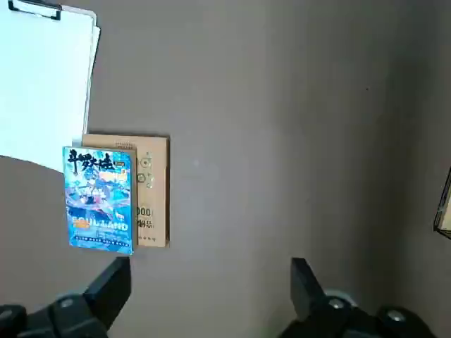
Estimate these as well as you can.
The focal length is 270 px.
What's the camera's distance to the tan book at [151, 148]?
53.1 cm.

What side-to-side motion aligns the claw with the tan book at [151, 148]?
14.5 cm left.

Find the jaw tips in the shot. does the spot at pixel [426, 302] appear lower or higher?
Lower.

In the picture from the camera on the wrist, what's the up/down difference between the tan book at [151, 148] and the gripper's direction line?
5.0 cm up.

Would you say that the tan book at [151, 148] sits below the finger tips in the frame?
No.

